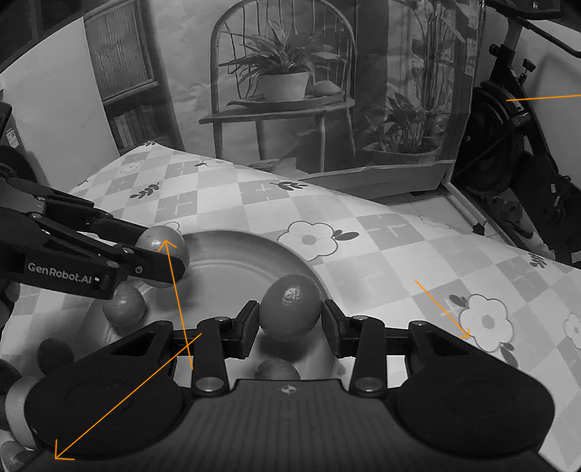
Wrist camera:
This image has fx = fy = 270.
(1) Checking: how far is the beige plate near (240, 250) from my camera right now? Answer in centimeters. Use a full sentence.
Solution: The distance from the camera to the beige plate near (240, 250) is 22.6 cm.
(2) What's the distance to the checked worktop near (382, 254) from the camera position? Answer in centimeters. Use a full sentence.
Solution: In this image, the depth of the checked worktop near (382, 254) is roughly 23.8 cm.
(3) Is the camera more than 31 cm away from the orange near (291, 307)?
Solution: no
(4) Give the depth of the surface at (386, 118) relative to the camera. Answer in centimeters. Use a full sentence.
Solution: The range from the camera to the surface at (386, 118) is 79.9 cm.
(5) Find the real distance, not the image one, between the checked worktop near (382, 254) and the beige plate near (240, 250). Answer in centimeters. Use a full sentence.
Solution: Between the checked worktop near (382, 254) and the beige plate near (240, 250), the distance is 12.7 cm.
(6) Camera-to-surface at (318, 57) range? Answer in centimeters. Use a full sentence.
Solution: Relative to the camera, the surface at (318, 57) sits at a depth of 63.3 cm.
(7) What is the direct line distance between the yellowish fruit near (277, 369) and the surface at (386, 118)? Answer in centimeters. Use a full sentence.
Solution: The distance of the yellowish fruit near (277, 369) from the surface at (386, 118) is about 87.9 cm.
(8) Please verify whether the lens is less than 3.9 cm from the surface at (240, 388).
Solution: no
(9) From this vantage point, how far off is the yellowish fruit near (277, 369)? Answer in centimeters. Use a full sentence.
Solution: The yellowish fruit near (277, 369) is at a depth of 14.1 cm.
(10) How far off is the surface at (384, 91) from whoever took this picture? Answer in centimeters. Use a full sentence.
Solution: From the viewpoint of this photo, the surface at (384, 91) is 73.3 cm away.
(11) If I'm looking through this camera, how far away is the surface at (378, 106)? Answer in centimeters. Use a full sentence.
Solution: The surface at (378, 106) lies at roughly 76.4 cm from the camera.
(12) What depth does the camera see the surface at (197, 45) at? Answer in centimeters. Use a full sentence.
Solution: The surface at (197, 45) lies at roughly 54.2 cm from the camera.
